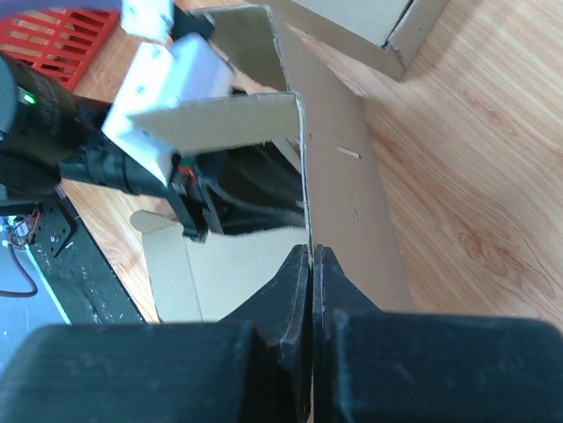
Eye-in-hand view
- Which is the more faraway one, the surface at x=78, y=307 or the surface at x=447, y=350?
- That would be the surface at x=78, y=307.
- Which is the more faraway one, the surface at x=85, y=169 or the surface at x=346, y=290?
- My answer is the surface at x=85, y=169.
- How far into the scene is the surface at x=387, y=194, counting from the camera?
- That's 33.4cm.
